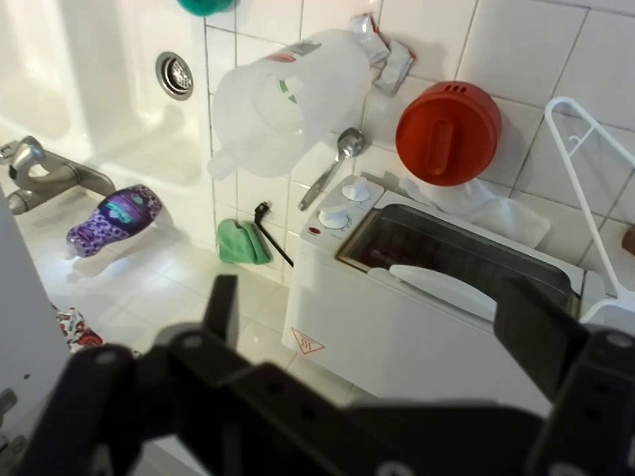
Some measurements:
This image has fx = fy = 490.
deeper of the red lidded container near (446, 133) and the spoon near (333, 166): spoon
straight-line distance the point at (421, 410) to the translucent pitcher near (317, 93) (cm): 49.4
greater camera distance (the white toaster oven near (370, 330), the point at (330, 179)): point at (330, 179)
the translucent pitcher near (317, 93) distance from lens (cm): 54.9
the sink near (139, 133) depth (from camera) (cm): 117.9
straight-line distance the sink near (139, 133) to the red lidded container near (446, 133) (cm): 84.8
